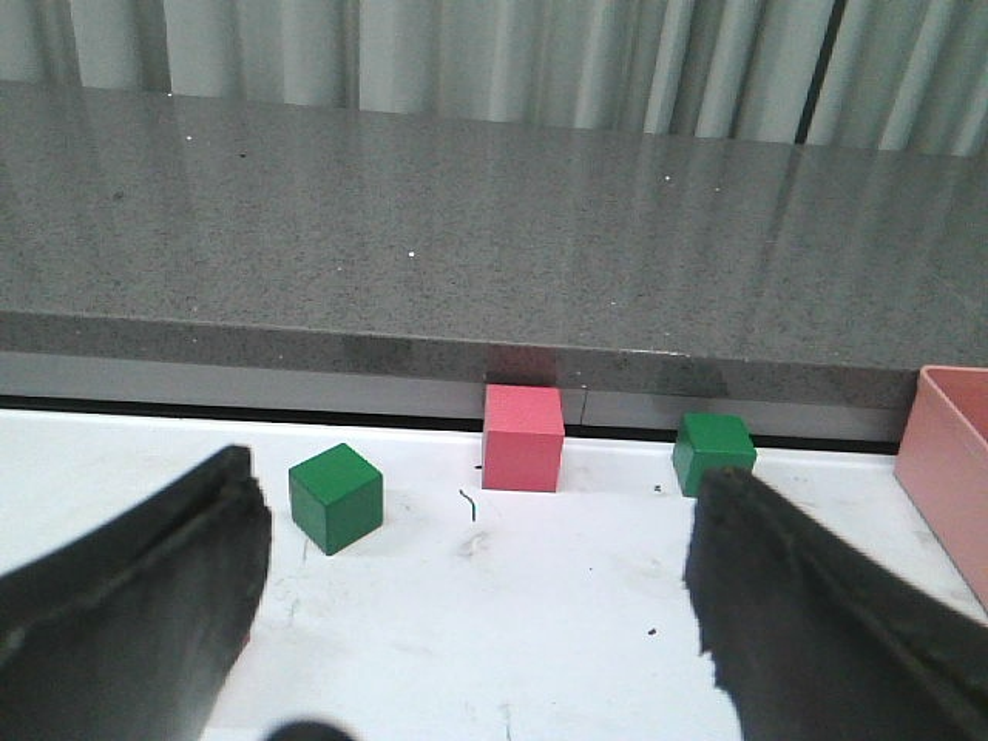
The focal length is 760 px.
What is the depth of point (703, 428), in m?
0.606
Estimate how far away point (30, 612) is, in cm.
6.7
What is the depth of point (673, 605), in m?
0.516
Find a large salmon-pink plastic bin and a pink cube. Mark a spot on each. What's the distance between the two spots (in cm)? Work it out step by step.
Large salmon-pink plastic bin: pixel (942, 463), depth ≈ 57.5 cm
Pink cube: pixel (522, 416), depth ≈ 58.5 cm
Offset across the image ≈ 31.8 cm
Depth offset = 58.5 − 57.5 = 1.0 cm
Straight-line distance = √(offset across the image² + depth offset²) = √(31.8² + 1.0²) = 31.8 cm
